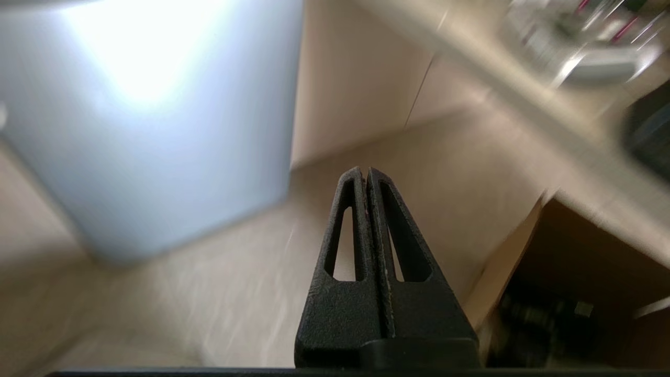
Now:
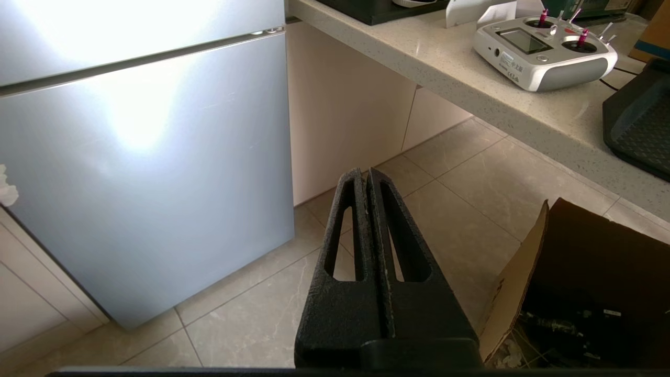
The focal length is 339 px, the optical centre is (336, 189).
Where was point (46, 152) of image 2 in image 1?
[39, 79]
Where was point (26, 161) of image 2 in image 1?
[16, 86]
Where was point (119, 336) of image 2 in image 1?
[102, 275]
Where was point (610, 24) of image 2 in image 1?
[645, 23]
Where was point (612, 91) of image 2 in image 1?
[635, 96]
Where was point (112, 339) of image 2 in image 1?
[96, 276]
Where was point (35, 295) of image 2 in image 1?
[21, 224]
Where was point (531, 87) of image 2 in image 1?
[554, 81]
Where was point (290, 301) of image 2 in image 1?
[276, 261]
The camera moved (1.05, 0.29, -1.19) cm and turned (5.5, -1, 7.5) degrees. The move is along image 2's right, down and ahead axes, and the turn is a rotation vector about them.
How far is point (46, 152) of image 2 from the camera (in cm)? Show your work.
In image 1: (39, 79)
Lens distortion: small
Without the rotation = (39, 79) rotated by (-5.5, 1, -7.5) degrees = (46, 153)
Disparity in y = 153 - 152 = 1 px, too small to triangulate
Depth ~ 60.9 cm
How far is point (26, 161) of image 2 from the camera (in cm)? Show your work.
In image 1: (16, 86)
Lens distortion: small
Without the rotation = (16, 86) rotated by (-5.5, 1, -7.5) degrees = (24, 162)
Disparity in x = 24 - 26 = -2 px, too small to triangulate
Depth ~ 59.9 cm
